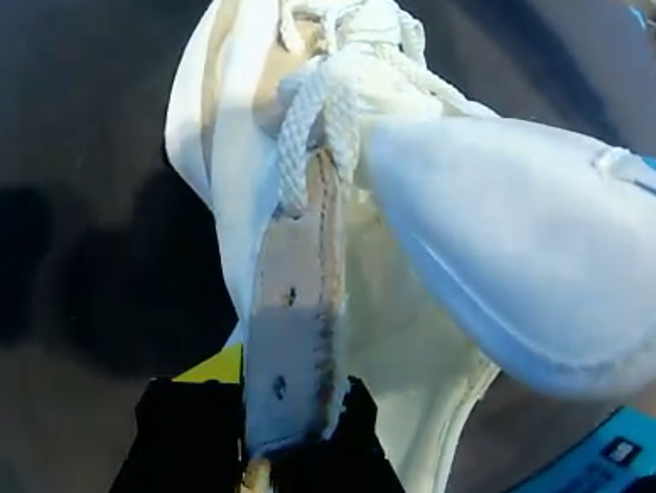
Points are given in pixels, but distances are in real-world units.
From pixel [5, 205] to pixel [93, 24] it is 0.147 metres.
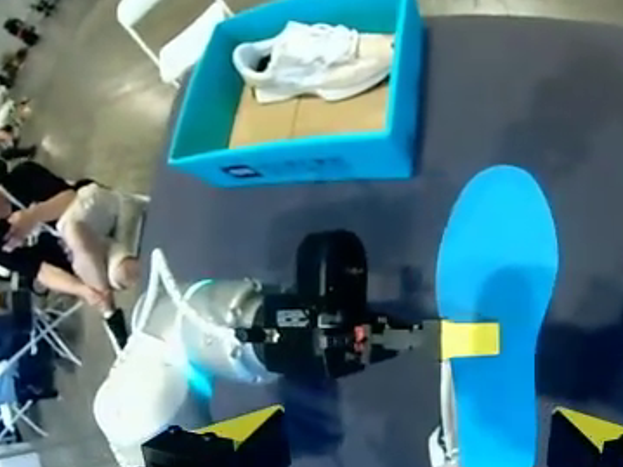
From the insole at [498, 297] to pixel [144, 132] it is 2.452 metres.
